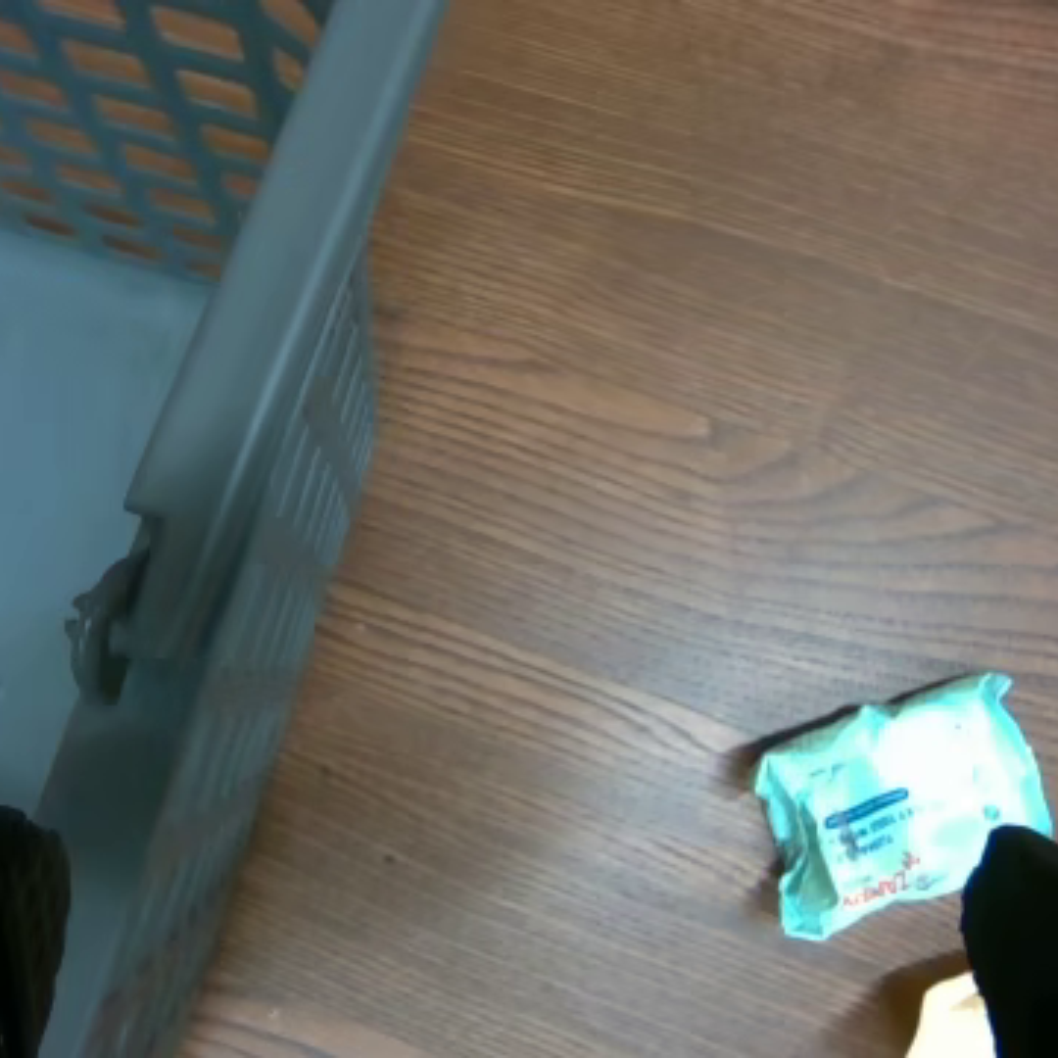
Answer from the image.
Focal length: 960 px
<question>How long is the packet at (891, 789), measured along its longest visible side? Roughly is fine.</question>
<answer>4 inches</answer>
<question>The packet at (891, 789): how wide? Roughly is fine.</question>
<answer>3 inches</answer>
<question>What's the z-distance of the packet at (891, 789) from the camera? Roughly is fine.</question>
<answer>14 inches</answer>
